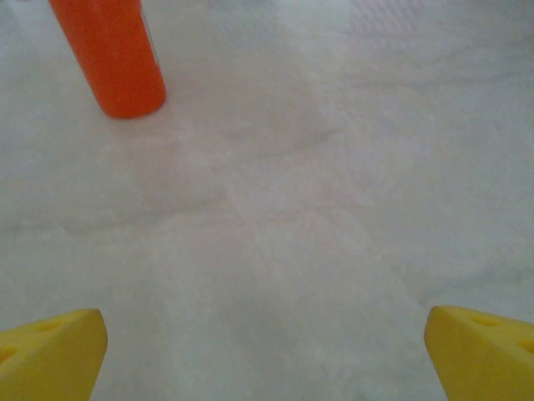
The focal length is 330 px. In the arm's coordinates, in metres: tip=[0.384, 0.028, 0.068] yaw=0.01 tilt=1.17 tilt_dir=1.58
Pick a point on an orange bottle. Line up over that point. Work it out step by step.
Orange bottle: pixel (106, 33)
Spot straight below the gripper: (270, 375)
Error right in the image ≈ -0.096 m
Error up in the image ≈ 0.174 m
Image right, in the arm's axes = (cos(yaw), sin(yaw)) = (cos(0.01), sin(0.01)) = (1.000, 0.010)
Image up, in the arm's axes = (-sin(yaw), cos(yaw)) = (-0.010, 1.000)
Move = error right × image right + error up × image up = -0.096 × (1.000, 0.010) + 0.174 × (-0.010, 1.000) = (-0.098, 0.173) m
Target = tip + move = (0.384, 0.028) + (-0.098, 0.173) = (0.286, 0.201) m
Distance to move = √((-0.098)² + 0.173²) = 0.199 m
Already lined up (within 0.02 m)? 0.199 ≥ 0.02, so no
